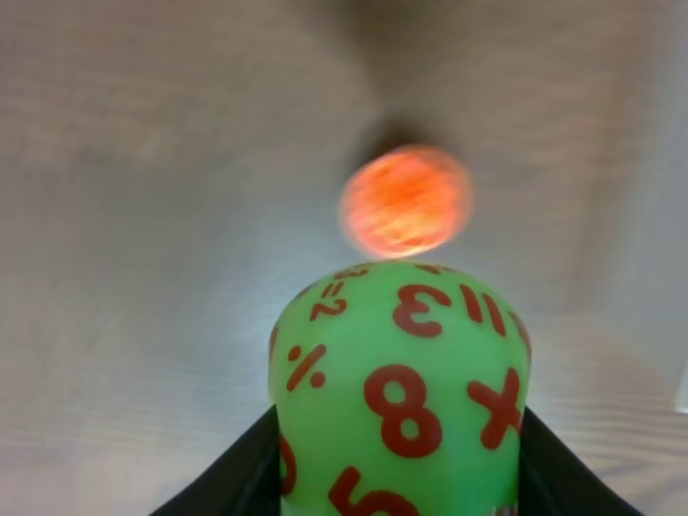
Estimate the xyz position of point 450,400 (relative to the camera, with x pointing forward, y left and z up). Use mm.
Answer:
(70, -16, -22)

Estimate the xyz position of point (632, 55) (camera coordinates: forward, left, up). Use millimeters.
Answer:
(206, -137, 96)

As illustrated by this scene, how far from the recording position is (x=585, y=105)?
0.705 ft

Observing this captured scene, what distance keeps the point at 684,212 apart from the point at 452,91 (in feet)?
0.457

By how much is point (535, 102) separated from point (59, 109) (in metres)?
0.227

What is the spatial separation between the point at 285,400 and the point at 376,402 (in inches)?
0.65

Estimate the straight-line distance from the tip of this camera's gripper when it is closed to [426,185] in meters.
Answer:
0.133

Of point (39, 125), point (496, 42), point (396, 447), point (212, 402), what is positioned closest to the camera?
point (396, 447)

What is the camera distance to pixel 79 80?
0.227 metres

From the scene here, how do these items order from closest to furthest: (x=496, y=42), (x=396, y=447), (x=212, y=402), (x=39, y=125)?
(x=396, y=447), (x=496, y=42), (x=39, y=125), (x=212, y=402)

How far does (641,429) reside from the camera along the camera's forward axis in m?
0.274

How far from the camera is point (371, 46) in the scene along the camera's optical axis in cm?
21.4

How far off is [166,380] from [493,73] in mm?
243

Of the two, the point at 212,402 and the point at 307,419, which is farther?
the point at 212,402

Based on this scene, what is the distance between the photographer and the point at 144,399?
0.284 m

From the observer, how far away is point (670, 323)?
0.819ft

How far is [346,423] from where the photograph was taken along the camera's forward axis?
2.72 inches

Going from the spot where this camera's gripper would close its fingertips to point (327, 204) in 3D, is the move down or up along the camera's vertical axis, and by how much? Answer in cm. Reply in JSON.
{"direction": "up", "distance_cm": 6.1}

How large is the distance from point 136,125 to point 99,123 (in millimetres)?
18

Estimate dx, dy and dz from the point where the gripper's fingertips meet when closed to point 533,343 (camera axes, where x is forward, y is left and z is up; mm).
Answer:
(164, -101, -16)

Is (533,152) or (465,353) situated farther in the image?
(533,152)

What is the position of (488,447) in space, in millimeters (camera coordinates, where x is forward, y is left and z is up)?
(69, -22, -29)

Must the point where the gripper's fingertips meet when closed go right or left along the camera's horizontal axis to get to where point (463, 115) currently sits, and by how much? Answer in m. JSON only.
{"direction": "right", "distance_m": 0.049}

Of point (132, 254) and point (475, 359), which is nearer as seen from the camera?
point (475, 359)

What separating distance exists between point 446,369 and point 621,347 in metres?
0.239

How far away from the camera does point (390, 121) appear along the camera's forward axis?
22.4 centimetres

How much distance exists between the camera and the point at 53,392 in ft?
0.938
